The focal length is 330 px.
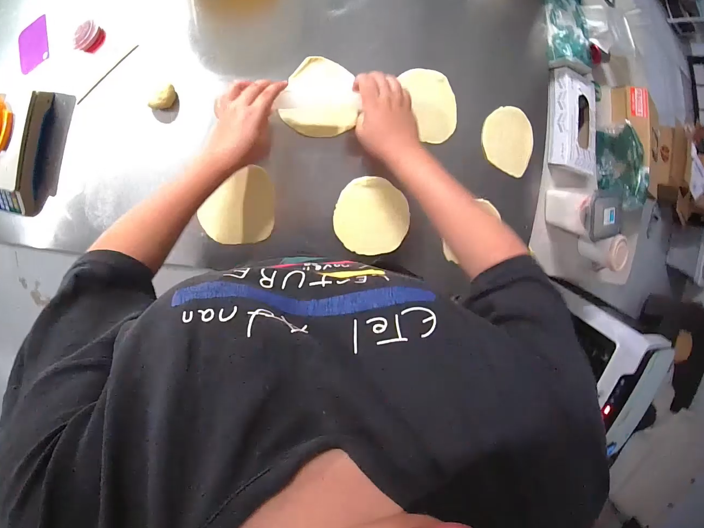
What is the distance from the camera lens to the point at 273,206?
471 millimetres

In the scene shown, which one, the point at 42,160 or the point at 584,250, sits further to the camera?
the point at 584,250

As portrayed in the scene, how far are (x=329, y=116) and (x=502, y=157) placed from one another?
1.014ft

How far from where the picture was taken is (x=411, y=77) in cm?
44.7

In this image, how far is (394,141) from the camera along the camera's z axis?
0.38 m

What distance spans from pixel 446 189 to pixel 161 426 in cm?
35.7

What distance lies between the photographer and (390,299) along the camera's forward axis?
0.23 metres

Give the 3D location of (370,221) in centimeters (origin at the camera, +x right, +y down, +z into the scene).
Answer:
(2.8, -6.3, 50.0)

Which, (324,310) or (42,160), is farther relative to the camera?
(42,160)

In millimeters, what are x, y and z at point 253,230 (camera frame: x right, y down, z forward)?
(-143, -48, 470)

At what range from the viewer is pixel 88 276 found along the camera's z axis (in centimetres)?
22.9

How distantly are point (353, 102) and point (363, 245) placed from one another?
217 mm

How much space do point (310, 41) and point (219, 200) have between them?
34.1 cm

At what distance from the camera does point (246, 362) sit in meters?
0.17

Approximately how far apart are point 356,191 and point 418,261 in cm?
33.2

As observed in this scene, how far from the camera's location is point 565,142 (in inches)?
21.99

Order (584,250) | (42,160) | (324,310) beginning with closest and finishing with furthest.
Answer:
(324,310) < (42,160) < (584,250)

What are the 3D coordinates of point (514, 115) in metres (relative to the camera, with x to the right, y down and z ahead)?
(0.303, -0.257, 0.502)

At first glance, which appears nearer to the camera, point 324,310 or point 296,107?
point 324,310

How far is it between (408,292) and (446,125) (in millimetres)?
355

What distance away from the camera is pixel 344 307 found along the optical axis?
228 mm

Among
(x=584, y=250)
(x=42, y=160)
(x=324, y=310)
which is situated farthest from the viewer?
(x=584, y=250)

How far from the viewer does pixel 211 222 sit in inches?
17.87
